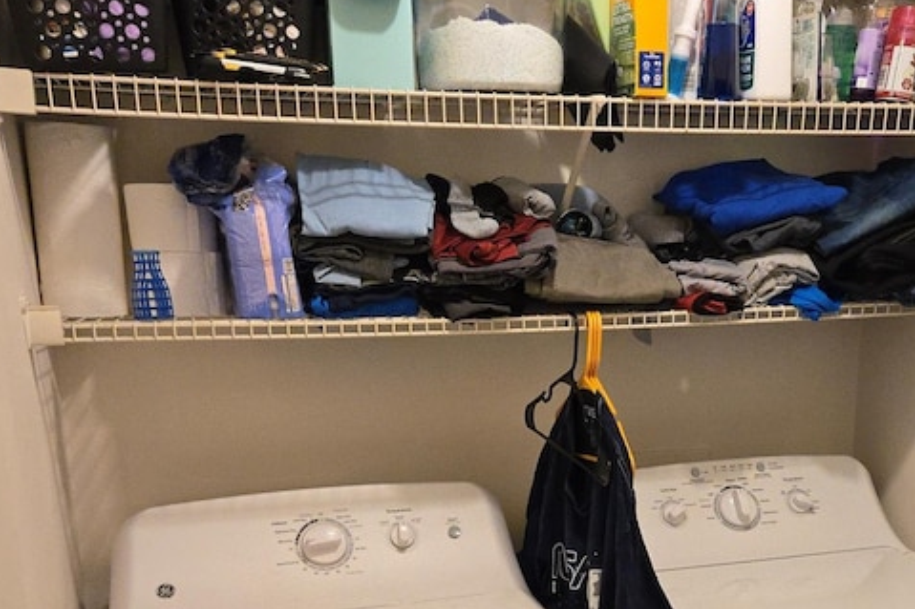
Now find how far the black storage basket at x=85, y=4 is from the white paper towel roll at x=77, y=218. Answer in metres. No need to be exact. Return JSON. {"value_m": 0.3}
From where this photo was taken, how far away is the white plastic bottle at x=768, y=12 in metres? No need to be exact. Return JSON. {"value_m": 2.2}
Need depth of the black storage basket at x=85, y=4 from the camera. Answer in metres. No need to be exact. Return JSON. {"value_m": 2.0}
what depth is the white paper towel roll at x=77, y=218 at
Answer in metres. No need to be exact. Return JSON. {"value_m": 2.1}
How far does the camera sit from the spray bottle at x=723, y=14 in metres? No need to be exact. Return JSON. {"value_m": 2.2}
The spot at x=787, y=399 is how far from the camera in metres? No need to be exact. Return JSON. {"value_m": 2.7}
The spot at x=239, y=2 — depth in metres? No need to be exact. Return JSON. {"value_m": 2.0}
